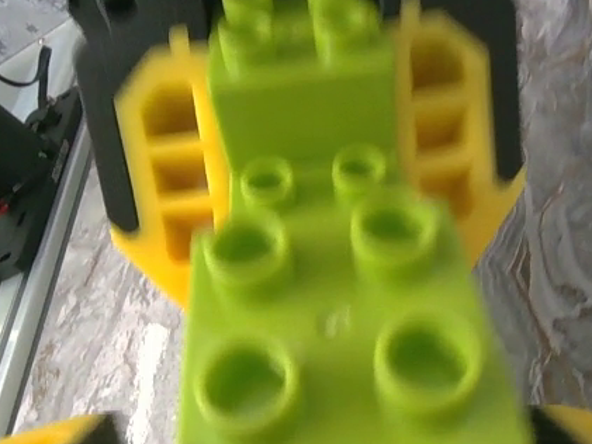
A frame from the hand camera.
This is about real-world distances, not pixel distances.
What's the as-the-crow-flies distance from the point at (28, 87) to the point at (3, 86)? Approximately 75 mm.
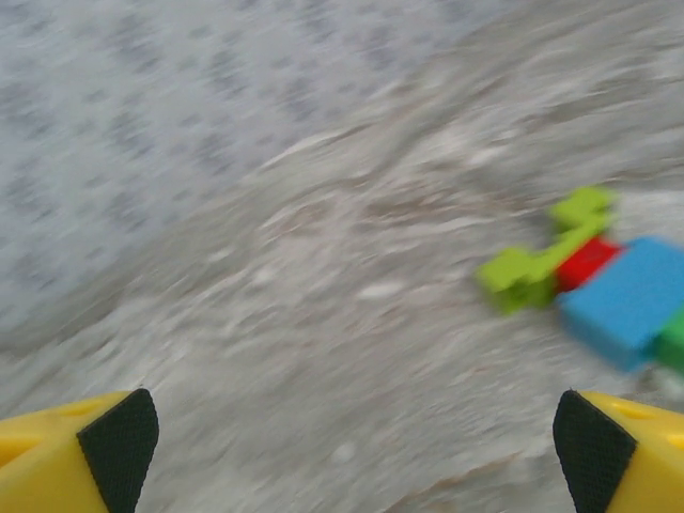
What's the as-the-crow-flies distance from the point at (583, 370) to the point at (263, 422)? Approximately 196 mm.
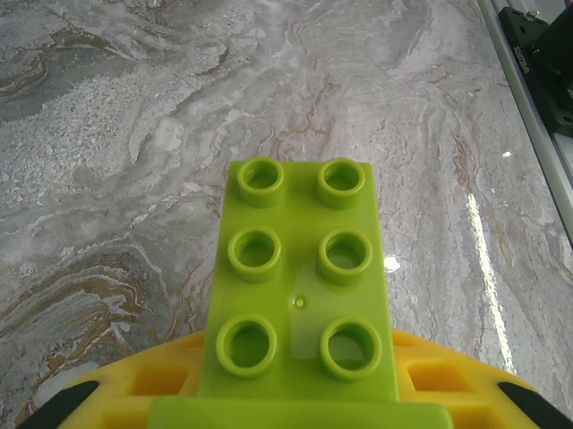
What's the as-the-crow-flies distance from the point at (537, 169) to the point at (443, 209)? Approximately 123 mm.
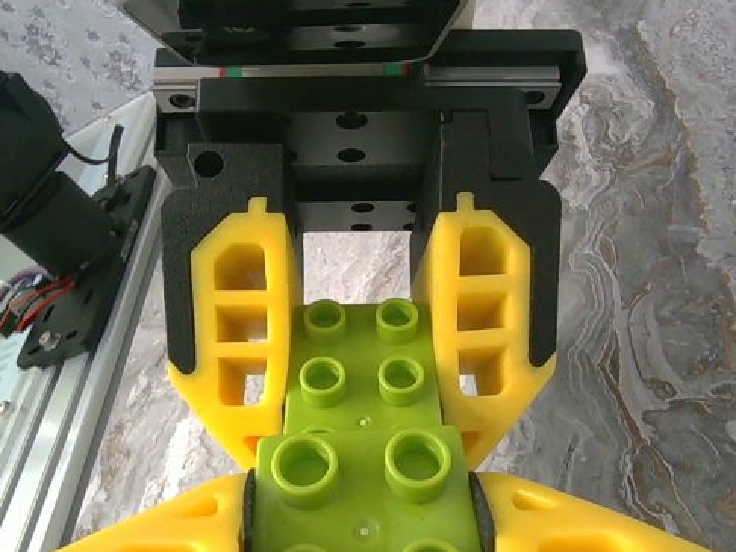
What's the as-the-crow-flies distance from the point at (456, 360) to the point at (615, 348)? Approximately 114 mm.
